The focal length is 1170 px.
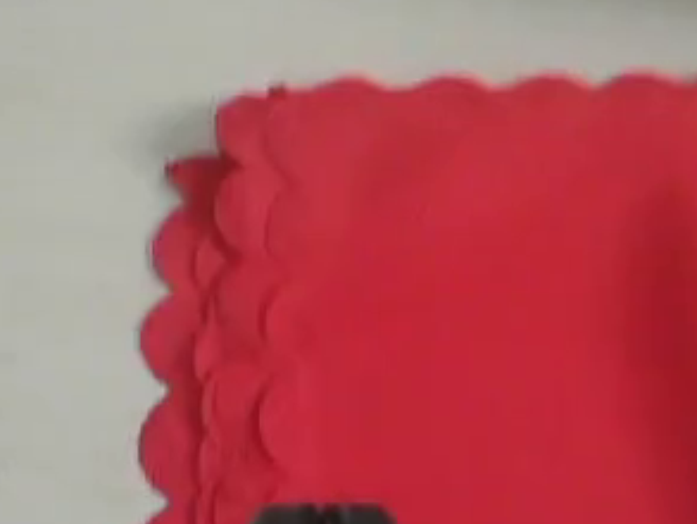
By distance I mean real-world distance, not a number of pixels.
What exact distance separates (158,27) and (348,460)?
191mm

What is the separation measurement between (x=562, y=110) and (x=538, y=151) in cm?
2.0

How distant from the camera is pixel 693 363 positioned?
0.37 metres

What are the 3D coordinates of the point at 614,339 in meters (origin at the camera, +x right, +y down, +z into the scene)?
(0.084, 0.025, 0.373)

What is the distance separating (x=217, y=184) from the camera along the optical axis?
403 mm

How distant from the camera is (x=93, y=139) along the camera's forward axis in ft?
1.37

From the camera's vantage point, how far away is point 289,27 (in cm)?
45.0

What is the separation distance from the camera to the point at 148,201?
1.327ft

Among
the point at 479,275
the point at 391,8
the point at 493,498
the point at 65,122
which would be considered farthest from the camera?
the point at 391,8

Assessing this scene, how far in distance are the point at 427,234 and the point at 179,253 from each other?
8.3cm

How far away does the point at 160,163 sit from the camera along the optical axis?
1.356ft

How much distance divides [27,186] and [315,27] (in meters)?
0.13

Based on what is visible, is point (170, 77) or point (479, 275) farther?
point (170, 77)

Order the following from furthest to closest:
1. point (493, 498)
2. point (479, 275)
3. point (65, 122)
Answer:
point (65, 122) > point (479, 275) > point (493, 498)

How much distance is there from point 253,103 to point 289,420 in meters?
0.12

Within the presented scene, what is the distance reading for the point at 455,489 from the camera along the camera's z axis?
34.9cm

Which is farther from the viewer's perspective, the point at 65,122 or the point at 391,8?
the point at 391,8

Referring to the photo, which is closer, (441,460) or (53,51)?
(441,460)

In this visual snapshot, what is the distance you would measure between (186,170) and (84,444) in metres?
0.10

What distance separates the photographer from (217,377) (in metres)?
0.36

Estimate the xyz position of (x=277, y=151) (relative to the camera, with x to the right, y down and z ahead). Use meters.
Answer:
(-0.025, -0.038, 0.402)

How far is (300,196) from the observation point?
15.51 inches

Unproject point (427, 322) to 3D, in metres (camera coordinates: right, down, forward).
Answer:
(0.025, 0.019, 0.374)
